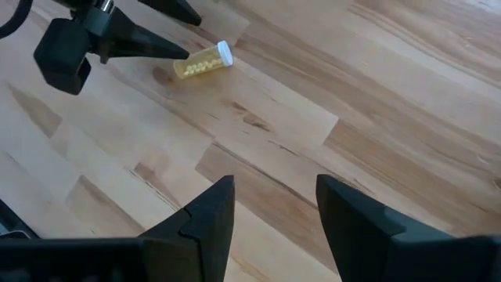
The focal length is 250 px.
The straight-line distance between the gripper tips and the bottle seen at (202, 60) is 23 centimeters.
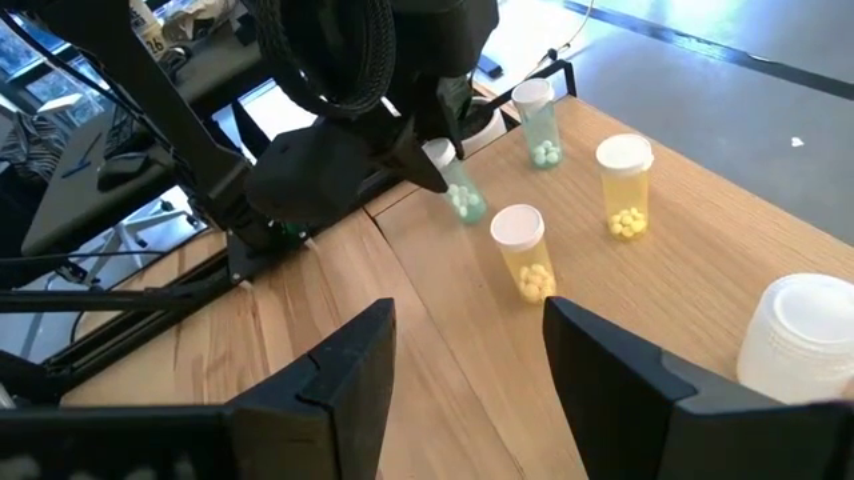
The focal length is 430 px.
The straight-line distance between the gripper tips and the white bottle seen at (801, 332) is 12 centimeters.
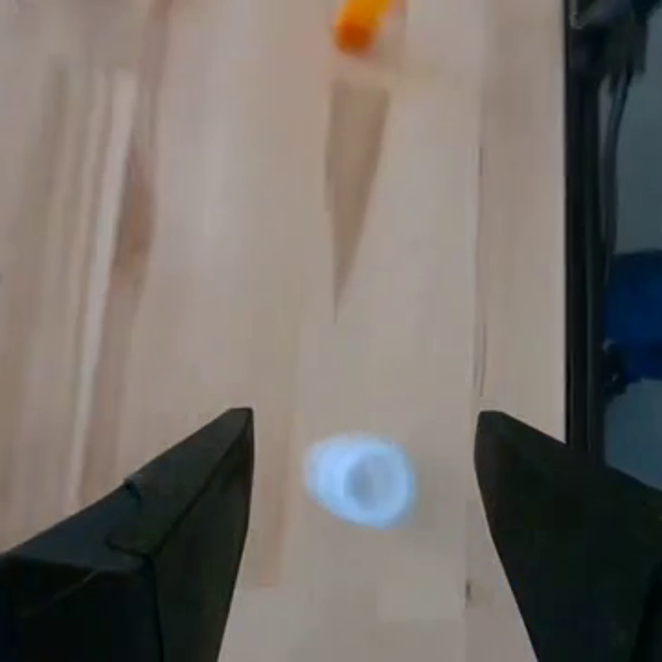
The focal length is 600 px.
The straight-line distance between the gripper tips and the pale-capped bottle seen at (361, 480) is 18 centimeters.
